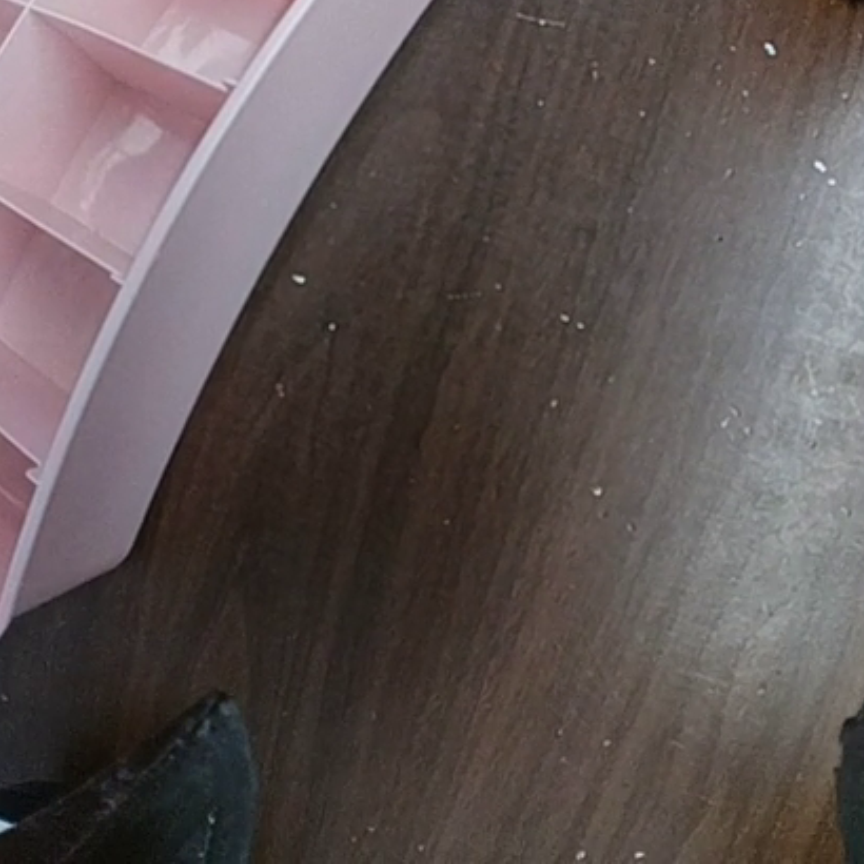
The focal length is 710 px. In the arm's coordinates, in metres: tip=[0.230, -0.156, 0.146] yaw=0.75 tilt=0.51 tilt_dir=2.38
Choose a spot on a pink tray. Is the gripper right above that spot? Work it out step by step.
Pink tray: pixel (114, 53)
Spot straight below the gripper: (558, 571)
Offset right in the picture ~ -0.150 m
Offset up in the picture ~ 0.171 m
Picture right, in the arm's axes = (cos(yaw), sin(yaw)) = (cos(0.75), sin(0.75)) = (0.732, 0.682)
Picture up, in the arm's axes = (-sin(yaw), cos(yaw)) = (-0.682, 0.732)
Move = offset right * picture right + offset up * picture up = -0.150 * (0.732, 0.682) + 0.171 * (-0.682, 0.732) = (-0.226, 0.023) m
New position = tip + move = (0.230, -0.156) + (-0.226, 0.023) = (0.004, -0.133) m
Length of the move = sqrt((-0.226)**2 + 0.023**2) = 0.227 m
Lined up (within 0.02 m)? 0.227 >= 0.02, so no
